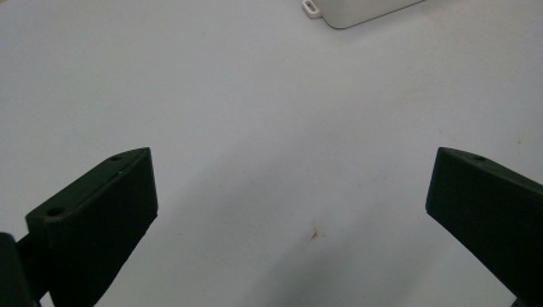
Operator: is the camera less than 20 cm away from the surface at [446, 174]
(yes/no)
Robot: Yes
